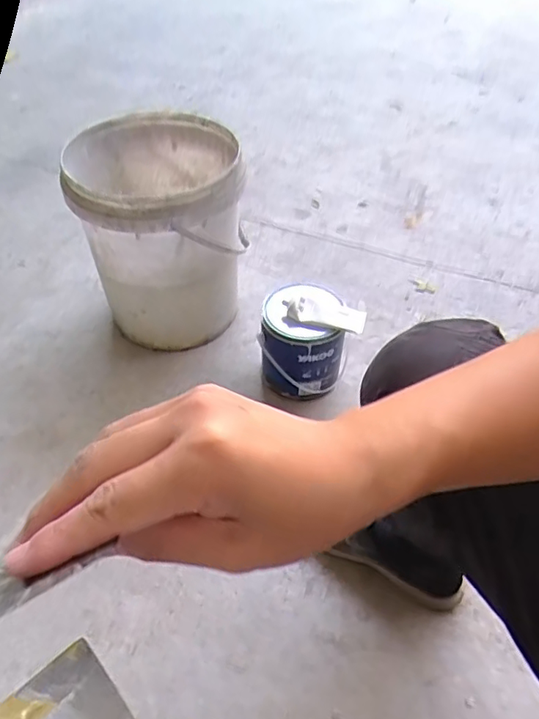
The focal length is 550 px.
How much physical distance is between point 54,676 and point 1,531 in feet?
2.335

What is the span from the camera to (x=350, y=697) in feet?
2.233

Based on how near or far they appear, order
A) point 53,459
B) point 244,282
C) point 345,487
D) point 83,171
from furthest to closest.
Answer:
point 244,282 → point 83,171 → point 53,459 → point 345,487

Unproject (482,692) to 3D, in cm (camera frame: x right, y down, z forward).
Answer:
(26.7, 41.7, 68.5)

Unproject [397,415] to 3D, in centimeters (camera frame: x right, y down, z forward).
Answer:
(6.4, 2.8, 27.7)

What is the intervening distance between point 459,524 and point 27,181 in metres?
1.467

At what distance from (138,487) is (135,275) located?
2.630 feet

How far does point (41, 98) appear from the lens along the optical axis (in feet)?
5.888

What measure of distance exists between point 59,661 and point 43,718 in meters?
0.021

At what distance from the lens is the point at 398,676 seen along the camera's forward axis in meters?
0.698

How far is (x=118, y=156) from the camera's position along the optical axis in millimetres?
1084

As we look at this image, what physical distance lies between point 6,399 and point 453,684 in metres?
0.853

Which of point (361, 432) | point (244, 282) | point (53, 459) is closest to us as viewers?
point (361, 432)

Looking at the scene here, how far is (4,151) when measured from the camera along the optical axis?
5.252ft

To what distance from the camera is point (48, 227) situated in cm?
133.9

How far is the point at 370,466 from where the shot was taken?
0.801 ft

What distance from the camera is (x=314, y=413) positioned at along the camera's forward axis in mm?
1016

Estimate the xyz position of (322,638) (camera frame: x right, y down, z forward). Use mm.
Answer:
(68, 360, 707)

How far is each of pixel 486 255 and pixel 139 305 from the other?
32.13 inches

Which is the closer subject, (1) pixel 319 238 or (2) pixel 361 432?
(2) pixel 361 432

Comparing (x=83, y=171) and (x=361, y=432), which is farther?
(x=83, y=171)

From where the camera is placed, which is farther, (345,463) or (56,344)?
(56,344)

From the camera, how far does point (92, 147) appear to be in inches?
41.49
